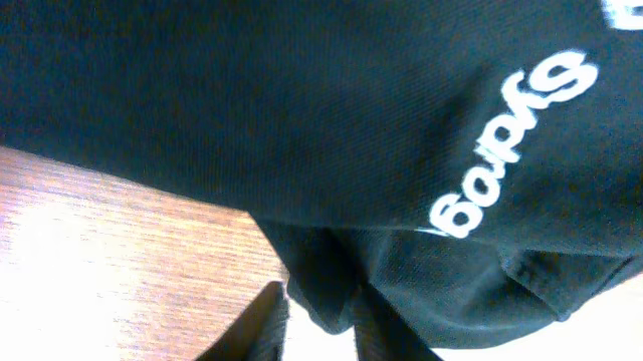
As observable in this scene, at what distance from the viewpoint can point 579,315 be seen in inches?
5.69

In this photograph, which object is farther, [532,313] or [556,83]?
[532,313]

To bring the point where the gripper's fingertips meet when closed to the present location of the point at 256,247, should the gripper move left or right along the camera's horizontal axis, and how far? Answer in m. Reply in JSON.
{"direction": "left", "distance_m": 0.022}

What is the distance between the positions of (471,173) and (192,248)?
9.5 cm

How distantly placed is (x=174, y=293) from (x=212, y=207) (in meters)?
0.041

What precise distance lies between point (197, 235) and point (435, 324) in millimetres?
96

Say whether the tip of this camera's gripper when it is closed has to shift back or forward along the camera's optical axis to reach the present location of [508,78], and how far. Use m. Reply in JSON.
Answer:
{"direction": "back", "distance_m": 0.024}

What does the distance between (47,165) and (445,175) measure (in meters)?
0.117

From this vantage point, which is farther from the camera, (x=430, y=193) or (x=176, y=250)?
(x=176, y=250)

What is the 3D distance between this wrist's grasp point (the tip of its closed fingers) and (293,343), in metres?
0.058

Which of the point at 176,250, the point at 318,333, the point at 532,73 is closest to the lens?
the point at 532,73

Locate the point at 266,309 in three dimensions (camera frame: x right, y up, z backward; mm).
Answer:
(-12, -29, -74)

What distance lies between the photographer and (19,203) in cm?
10.6

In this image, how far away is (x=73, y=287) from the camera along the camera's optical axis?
0.394 ft

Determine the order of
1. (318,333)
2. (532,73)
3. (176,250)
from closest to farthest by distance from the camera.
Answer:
1. (532,73)
2. (176,250)
3. (318,333)

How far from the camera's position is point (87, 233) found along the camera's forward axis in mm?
112

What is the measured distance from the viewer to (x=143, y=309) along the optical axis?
0.127 metres

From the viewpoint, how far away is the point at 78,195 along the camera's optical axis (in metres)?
0.106

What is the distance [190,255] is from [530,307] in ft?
0.426

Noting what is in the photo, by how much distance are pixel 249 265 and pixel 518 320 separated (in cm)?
10.6

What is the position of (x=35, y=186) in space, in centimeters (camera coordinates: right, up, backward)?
(-9.1, -0.2, -10.4)

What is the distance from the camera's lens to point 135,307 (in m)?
0.126

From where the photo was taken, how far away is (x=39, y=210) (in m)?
0.107

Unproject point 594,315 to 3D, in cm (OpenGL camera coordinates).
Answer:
(12.4, -6.1, -14.6)

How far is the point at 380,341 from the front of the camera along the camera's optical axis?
62 millimetres

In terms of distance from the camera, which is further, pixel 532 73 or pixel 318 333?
pixel 318 333

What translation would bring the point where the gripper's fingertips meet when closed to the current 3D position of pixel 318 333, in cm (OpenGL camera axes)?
(0.0, -3.1, -4.3)
